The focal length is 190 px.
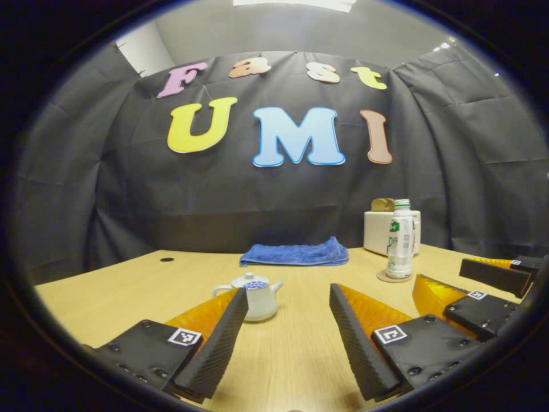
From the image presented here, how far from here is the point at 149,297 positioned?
0.30 meters

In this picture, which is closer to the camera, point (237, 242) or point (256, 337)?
point (256, 337)

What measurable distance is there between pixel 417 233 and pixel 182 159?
1.00 m

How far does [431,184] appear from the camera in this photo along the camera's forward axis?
71.2cm

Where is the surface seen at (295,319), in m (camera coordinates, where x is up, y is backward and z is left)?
(-0.226, -0.261, -0.035)

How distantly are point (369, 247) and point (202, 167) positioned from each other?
0.80 m

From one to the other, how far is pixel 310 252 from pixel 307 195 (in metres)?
0.26

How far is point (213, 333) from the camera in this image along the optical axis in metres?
0.07

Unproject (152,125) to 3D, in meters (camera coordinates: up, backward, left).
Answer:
(0.499, -0.734, 0.662)

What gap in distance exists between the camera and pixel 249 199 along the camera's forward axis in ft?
2.42

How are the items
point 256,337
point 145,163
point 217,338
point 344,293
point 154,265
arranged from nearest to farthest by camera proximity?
point 217,338
point 344,293
point 256,337
point 154,265
point 145,163

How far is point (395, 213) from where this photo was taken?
1.230ft

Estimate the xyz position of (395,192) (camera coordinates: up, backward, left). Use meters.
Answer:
(0.078, -0.746, -0.586)

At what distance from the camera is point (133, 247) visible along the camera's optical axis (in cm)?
72.5

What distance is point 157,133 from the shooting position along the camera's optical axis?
732 mm

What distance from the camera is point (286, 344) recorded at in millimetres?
192

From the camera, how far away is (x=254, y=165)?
0.74m

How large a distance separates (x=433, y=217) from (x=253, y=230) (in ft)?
3.10

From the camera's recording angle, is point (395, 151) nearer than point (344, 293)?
No

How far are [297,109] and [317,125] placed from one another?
135 millimetres

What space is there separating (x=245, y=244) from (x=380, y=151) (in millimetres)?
798

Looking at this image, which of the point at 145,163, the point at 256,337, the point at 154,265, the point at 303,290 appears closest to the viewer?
the point at 256,337

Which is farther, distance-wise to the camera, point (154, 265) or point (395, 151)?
point (395, 151)
